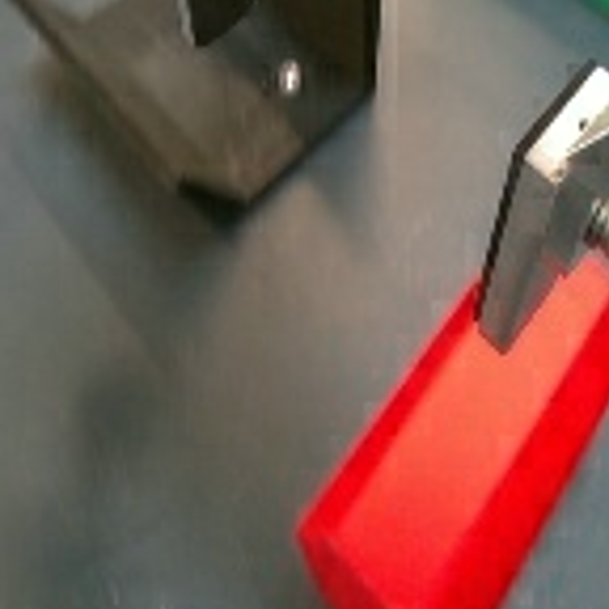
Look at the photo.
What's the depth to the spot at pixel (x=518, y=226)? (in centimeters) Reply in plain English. 12.1 centimetres.
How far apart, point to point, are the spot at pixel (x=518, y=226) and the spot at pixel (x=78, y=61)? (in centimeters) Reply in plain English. Looks like 19.0 centimetres.
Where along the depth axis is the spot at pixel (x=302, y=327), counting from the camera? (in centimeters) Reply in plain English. Around 24.1 centimetres.
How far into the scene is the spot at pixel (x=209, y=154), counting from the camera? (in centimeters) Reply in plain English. 27.0 centimetres, roughly.
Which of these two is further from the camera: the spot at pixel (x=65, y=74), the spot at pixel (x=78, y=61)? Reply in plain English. The spot at pixel (x=65, y=74) is the more distant one.
